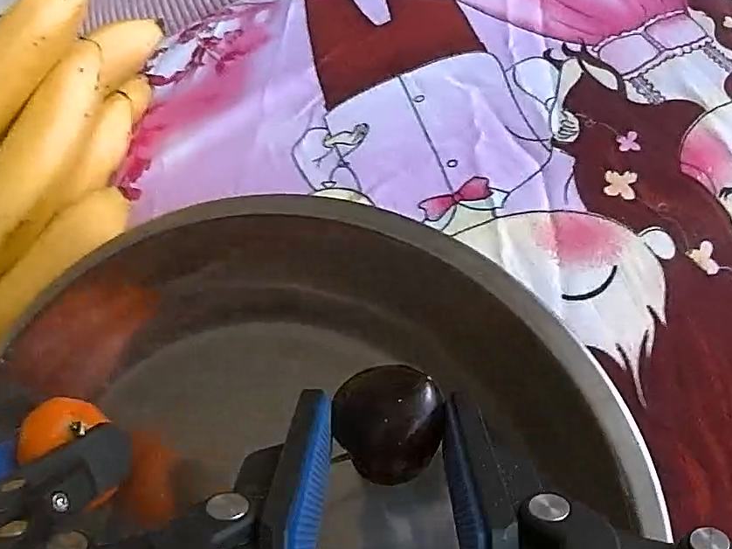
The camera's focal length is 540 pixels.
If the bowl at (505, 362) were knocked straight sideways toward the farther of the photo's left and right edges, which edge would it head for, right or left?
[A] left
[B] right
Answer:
A
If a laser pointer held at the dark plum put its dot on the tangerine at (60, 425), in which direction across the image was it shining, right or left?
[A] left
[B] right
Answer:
A
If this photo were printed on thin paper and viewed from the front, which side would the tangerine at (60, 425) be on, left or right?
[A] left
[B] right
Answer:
A
